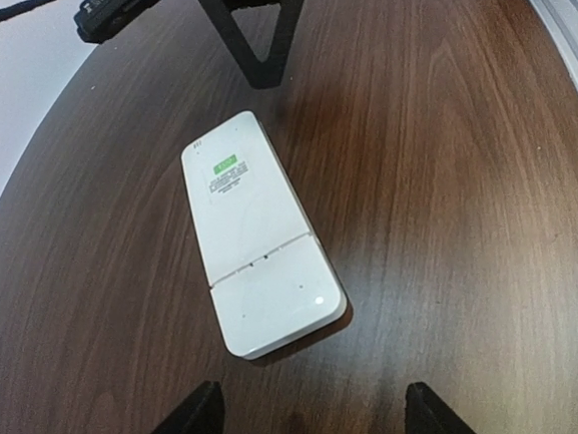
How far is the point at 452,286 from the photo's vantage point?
0.419ft

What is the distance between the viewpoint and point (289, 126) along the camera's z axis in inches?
8.21

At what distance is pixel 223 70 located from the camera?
0.911ft

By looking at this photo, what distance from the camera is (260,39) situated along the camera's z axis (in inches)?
11.13

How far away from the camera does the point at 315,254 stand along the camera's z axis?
140 millimetres

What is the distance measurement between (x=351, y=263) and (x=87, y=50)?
72.4cm

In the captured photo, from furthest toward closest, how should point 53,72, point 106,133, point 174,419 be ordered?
point 53,72, point 106,133, point 174,419

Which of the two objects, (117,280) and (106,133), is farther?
(106,133)

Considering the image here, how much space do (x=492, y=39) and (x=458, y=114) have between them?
84 mm

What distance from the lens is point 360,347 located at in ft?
0.430

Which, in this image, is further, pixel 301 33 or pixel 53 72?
pixel 53 72

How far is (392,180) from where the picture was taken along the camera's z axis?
162mm

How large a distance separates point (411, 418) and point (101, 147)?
342 millimetres

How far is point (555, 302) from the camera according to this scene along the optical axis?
105mm

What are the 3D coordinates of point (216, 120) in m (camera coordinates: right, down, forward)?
(-0.054, -0.072, 0.241)

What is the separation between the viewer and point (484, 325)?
115mm

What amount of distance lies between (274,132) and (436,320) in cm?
14.7

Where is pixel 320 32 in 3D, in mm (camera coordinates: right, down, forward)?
(24, -155, 254)

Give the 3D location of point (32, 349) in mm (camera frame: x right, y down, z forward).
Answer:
(-218, 108, 213)

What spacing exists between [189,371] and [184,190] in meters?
0.116

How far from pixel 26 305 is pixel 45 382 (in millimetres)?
89

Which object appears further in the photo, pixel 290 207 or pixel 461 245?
pixel 290 207

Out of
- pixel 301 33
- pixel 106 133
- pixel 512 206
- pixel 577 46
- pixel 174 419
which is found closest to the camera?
pixel 174 419
